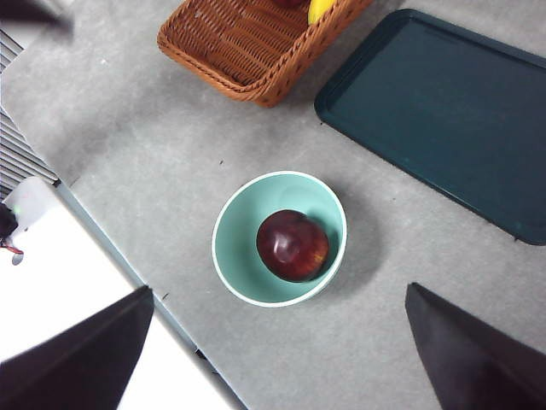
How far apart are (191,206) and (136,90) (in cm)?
21.6

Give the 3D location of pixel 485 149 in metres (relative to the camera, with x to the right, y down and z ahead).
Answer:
(0.187, -0.049, 0.351)

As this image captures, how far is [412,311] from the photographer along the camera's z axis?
0.384 ft

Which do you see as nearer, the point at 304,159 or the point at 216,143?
the point at 304,159

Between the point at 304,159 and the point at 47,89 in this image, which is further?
the point at 47,89

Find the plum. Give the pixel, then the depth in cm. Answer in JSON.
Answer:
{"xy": [293, 244], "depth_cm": 31.8}

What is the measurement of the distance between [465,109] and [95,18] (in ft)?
1.975

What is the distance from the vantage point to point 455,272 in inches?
12.71

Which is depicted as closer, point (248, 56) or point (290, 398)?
point (290, 398)

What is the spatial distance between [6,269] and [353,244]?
434mm

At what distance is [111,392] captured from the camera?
98mm

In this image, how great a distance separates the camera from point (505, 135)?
35.0 cm

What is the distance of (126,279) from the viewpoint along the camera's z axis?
42.8 cm

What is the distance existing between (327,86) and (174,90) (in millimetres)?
214

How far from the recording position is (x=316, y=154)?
0.411 m

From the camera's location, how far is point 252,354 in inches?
13.80

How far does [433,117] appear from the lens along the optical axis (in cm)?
37.9

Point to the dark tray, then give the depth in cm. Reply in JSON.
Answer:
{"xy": [443, 112], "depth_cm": 37.8}

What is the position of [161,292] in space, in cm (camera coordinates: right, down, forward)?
(-12.4, 9.3, 40.4)
